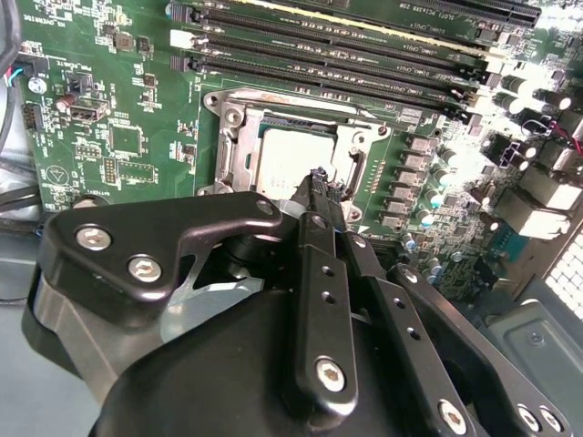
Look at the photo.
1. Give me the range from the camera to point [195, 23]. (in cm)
16.2 cm, roughly.
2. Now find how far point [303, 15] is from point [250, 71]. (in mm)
Straight line: 36 mm.
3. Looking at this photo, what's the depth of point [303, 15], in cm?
Depth: 16.7 cm.
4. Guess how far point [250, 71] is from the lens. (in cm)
Its depth is about 17.9 cm.
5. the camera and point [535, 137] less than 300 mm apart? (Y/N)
Y
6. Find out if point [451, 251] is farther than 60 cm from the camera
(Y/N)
N
